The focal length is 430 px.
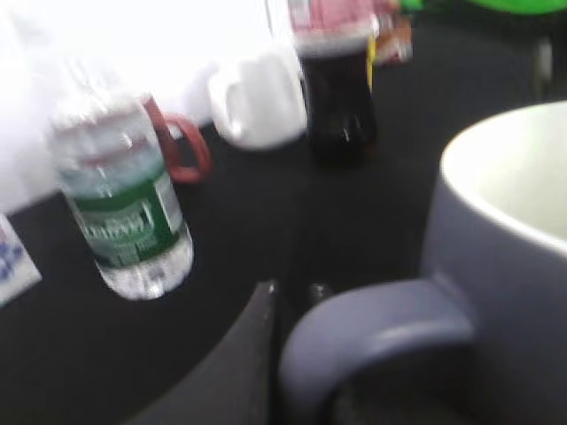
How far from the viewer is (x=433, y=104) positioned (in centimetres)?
44.6

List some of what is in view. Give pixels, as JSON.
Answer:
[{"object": "handle", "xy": [371, 333]}]

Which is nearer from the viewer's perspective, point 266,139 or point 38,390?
point 38,390

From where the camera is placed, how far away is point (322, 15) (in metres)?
0.307

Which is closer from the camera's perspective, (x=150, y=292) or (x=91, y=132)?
(x=91, y=132)

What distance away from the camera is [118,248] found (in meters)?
0.248

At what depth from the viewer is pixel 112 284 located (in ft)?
0.887

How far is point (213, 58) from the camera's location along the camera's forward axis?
504 millimetres

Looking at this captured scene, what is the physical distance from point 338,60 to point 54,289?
25.4 cm

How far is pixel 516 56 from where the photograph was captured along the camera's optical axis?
0.523m

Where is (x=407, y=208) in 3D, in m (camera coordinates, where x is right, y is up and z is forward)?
(0.087, -0.007, 0.304)

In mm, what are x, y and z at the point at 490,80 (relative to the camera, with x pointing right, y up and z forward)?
(223, 127, 474)

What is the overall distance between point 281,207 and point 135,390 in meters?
0.161

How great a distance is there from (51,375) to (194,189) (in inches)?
7.11

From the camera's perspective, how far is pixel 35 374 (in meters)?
0.233

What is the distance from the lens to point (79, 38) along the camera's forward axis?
214 millimetres

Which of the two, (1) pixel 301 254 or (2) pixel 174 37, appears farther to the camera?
(2) pixel 174 37

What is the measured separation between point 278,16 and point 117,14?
21.6cm
